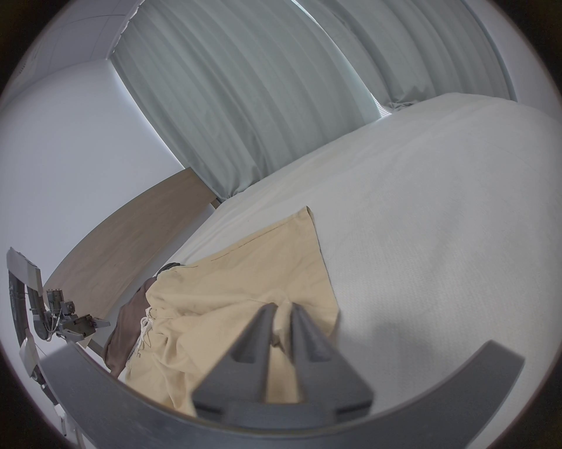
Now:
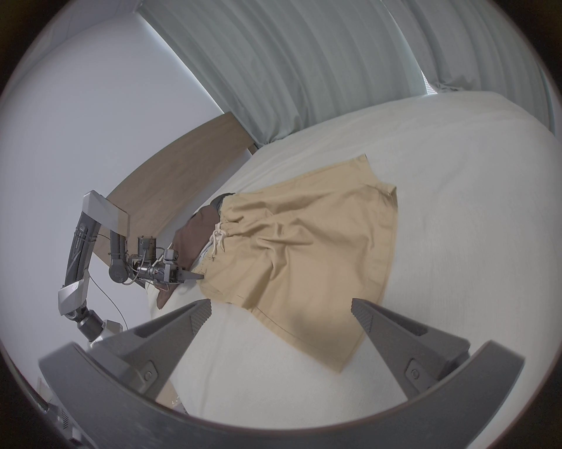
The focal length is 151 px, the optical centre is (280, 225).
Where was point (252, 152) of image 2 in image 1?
[215, 207]
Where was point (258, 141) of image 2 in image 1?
[220, 196]
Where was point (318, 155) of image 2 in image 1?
[262, 212]
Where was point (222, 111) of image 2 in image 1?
[183, 167]
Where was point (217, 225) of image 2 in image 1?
[147, 311]
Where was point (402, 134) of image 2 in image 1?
[358, 168]
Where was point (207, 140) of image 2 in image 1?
[165, 199]
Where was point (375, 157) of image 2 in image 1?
[322, 209]
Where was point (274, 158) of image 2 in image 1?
[227, 216]
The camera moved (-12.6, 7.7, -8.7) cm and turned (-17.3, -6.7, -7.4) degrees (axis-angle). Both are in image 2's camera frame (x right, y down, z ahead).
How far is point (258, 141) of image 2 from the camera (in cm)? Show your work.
Match in image 1: (220, 196)
Lens distortion: too large to triangulate
Depth by eye ≈ 132.7 cm
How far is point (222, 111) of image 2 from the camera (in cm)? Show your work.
Match in image 1: (183, 167)
Lens distortion: too large to triangulate
Depth by eye ≈ 116.9 cm
